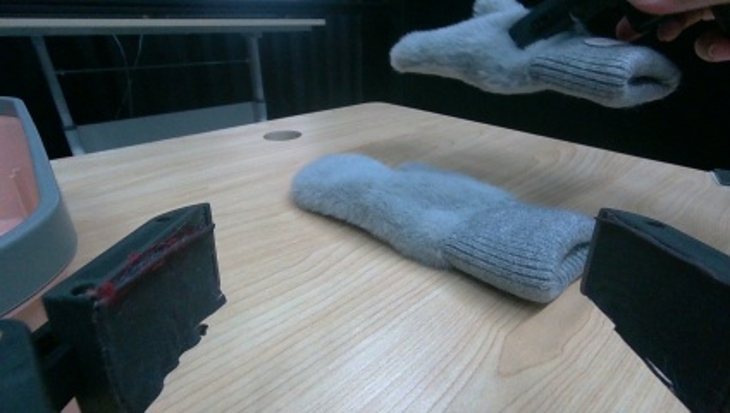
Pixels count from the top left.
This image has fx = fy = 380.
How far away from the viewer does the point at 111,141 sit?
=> around 101.2 cm
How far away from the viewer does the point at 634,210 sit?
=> around 29.7 cm
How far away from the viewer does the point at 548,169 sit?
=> around 37.8 cm
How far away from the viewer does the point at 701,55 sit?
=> around 22.9 cm
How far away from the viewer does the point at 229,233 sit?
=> around 26.6 cm
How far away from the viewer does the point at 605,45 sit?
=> around 23.4 cm
